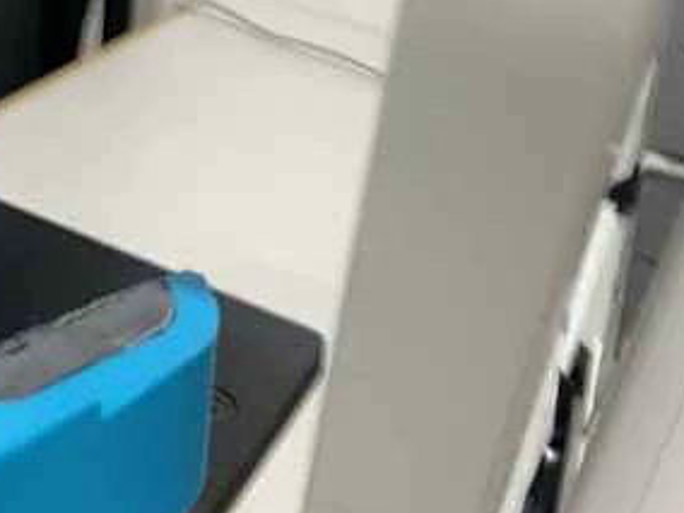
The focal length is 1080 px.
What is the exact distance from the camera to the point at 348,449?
0.16 metres

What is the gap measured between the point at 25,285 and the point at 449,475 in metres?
0.17

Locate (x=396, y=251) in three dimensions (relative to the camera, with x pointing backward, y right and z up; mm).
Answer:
(-138, 7, 1)

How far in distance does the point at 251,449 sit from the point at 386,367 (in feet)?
0.36

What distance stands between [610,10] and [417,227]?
35 millimetres

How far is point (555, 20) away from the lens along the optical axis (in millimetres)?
117

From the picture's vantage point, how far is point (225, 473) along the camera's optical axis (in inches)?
9.53

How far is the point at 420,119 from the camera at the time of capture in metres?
0.13

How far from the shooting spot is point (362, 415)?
15.2cm

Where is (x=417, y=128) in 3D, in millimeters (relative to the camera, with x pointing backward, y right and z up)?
(-129, 9, 15)

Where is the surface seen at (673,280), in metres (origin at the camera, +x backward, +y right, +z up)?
(-0.189, 0.054, -0.003)

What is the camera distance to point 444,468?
151 millimetres

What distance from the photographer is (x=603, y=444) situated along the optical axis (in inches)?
7.94

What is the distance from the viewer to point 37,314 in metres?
0.28

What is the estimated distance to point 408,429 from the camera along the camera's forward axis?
150 millimetres
